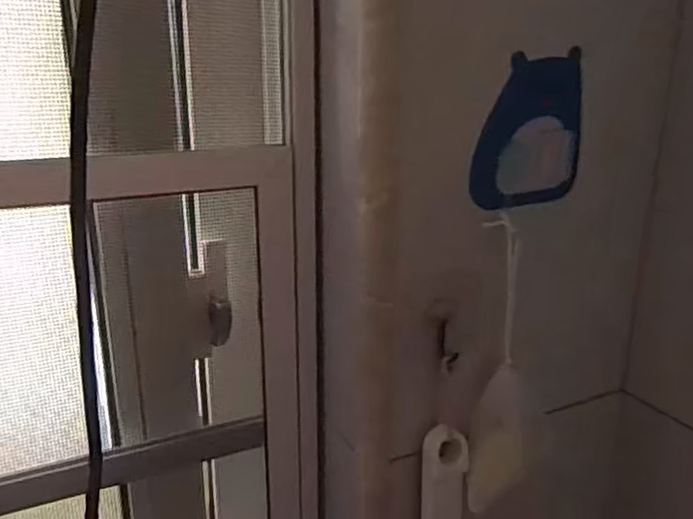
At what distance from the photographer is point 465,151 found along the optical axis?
0.386 metres

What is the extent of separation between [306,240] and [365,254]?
0.066 m

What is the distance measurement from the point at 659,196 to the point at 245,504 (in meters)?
0.435

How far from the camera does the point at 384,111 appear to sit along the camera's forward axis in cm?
35.7

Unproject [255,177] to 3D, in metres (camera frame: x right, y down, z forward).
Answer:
(-0.059, -0.053, 0.407)

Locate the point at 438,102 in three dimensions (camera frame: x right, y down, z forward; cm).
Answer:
(5.4, -9.2, 36.8)

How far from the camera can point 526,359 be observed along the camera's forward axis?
1.864 feet

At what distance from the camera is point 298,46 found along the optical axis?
0.398 metres

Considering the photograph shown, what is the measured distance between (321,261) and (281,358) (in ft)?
0.249

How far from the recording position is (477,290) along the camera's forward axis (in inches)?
16.22

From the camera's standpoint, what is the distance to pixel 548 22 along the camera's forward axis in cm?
38.2

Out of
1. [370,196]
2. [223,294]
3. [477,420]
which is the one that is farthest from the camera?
[223,294]

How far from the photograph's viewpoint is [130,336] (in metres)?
0.435

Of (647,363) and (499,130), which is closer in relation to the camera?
(499,130)

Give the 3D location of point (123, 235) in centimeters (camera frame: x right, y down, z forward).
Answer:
(-14.6, -1.5, 41.4)

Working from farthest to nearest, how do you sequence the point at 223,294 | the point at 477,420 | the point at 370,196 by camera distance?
the point at 223,294 → the point at 477,420 → the point at 370,196

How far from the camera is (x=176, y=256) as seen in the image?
435 millimetres

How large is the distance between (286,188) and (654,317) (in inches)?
11.92

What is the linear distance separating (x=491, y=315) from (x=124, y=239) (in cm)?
24.8

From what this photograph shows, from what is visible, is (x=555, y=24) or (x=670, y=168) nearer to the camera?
(x=555, y=24)

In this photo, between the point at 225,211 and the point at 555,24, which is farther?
the point at 225,211

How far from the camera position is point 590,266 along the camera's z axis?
0.527 meters
